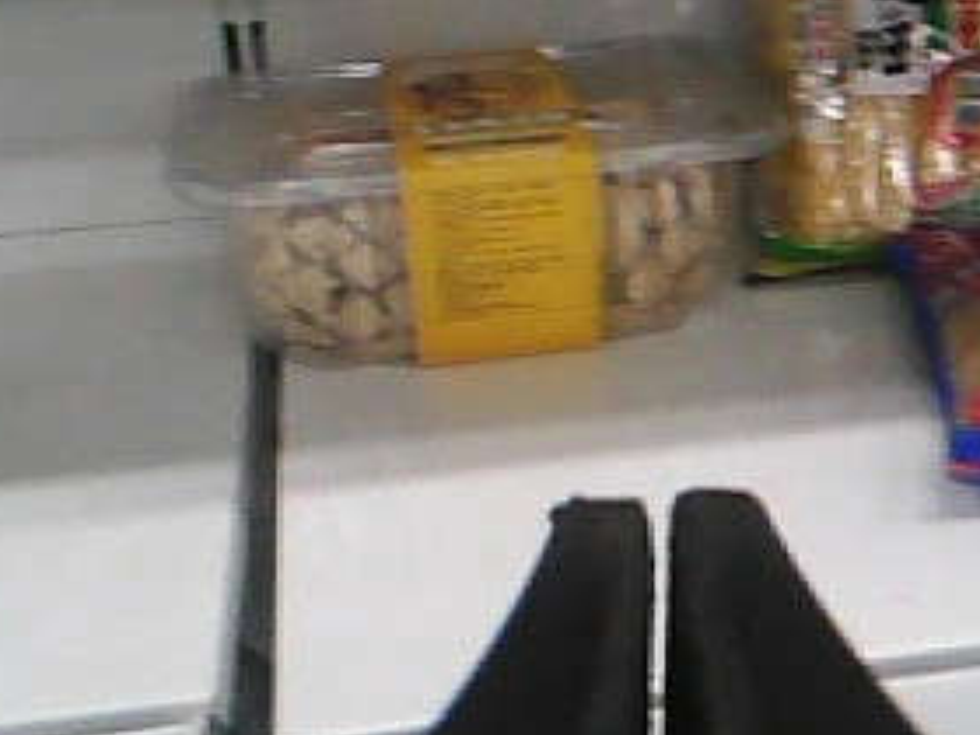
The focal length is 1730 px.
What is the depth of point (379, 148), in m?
0.656
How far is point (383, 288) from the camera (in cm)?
66.5
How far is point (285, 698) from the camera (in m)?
0.473
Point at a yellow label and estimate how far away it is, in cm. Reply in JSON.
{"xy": [488, 124], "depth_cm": 66.1}
